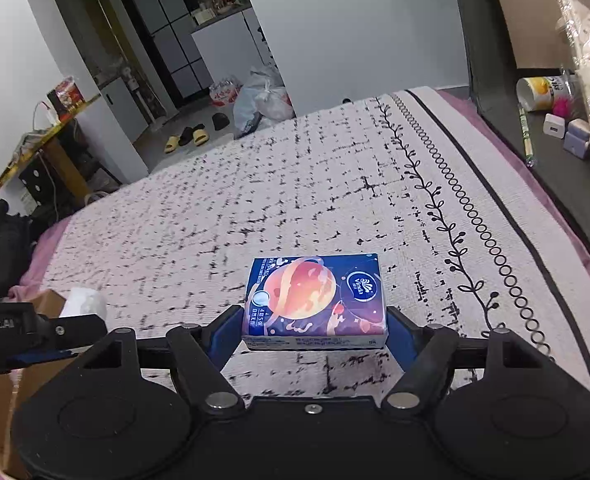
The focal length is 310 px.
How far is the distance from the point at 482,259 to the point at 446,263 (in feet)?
0.10

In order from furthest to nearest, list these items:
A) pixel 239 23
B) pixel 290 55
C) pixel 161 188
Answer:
pixel 239 23, pixel 290 55, pixel 161 188

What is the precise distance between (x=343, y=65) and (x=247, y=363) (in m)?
1.37

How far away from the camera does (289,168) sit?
1.396 feet

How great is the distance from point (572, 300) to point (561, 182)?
192 mm

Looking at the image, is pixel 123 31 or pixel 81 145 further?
pixel 123 31

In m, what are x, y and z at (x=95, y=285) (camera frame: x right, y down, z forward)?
(-0.316, 0.072, 0.413)

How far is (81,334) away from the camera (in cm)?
11.8

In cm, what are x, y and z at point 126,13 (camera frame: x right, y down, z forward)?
(-177.9, -228.6, 217.8)

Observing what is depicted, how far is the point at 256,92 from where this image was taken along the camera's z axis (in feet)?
4.95

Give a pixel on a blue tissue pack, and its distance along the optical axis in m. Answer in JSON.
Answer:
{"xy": [315, 295], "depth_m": 0.135}

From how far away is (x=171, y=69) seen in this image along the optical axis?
2.72 metres

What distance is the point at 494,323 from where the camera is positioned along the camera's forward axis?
0.580ft

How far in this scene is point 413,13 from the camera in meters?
1.01

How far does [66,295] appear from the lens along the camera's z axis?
17.16 inches

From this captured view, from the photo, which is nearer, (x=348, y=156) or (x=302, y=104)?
(x=348, y=156)

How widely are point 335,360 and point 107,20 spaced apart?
3612 millimetres

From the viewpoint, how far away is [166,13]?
7.424ft

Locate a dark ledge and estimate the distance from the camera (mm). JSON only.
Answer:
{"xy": [574, 170], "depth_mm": 261}
